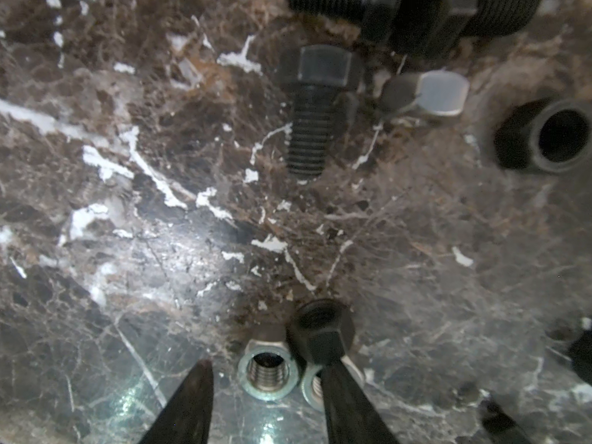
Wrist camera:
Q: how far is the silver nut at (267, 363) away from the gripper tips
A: about 0.014 meters
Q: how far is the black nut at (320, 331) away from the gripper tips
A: about 0.026 meters
